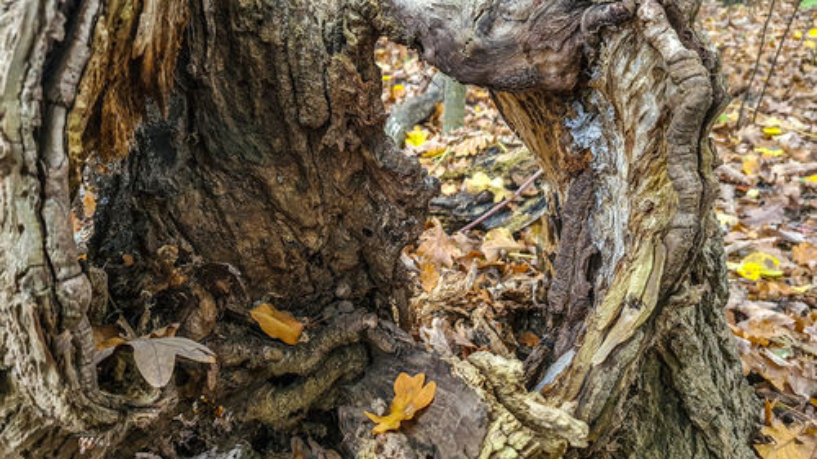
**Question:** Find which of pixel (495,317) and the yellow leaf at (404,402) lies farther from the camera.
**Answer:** Comparing pixel (495,317) with the yellow leaf at (404,402), the object at greater depth is pixel (495,317).

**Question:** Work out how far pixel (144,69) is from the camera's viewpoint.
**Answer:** The z-distance from the camera to pixel (144,69) is 22.0 in.

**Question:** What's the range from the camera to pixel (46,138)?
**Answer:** Seen from the camera, pixel (46,138) lies at a depth of 18.6 in.

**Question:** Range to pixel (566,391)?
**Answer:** The range from the camera to pixel (566,391) is 25.7 in.

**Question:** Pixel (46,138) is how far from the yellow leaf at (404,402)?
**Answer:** The distance from the yellow leaf at (404,402) to pixel (46,138) is 14.4 in.

